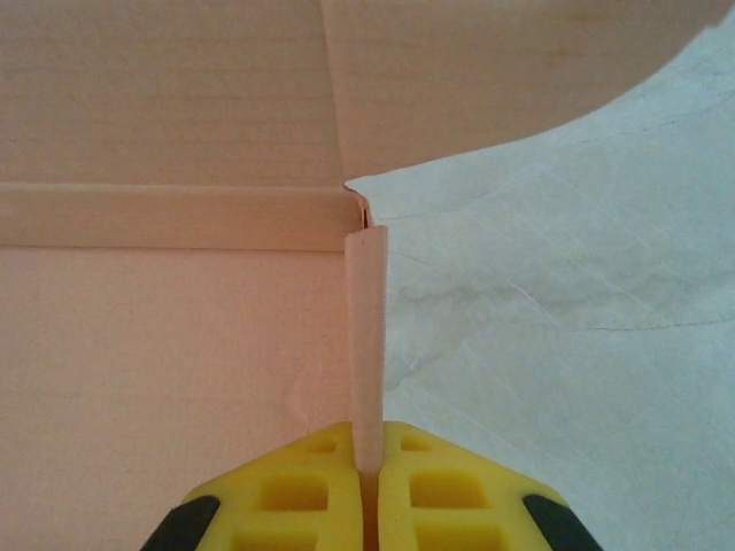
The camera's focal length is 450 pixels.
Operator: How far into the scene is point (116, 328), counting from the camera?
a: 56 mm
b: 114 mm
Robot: b: 114 mm
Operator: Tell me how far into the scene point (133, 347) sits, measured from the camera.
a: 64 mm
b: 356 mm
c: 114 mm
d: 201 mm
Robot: c: 114 mm
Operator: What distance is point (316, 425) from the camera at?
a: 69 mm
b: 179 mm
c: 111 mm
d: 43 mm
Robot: c: 111 mm
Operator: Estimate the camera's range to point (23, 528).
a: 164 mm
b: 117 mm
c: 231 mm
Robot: b: 117 mm
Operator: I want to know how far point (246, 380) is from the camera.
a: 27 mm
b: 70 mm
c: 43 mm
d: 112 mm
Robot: d: 112 mm
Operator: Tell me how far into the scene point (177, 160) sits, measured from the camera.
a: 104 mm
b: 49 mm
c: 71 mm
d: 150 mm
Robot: a: 104 mm
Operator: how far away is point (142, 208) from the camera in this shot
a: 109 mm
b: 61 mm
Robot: a: 109 mm
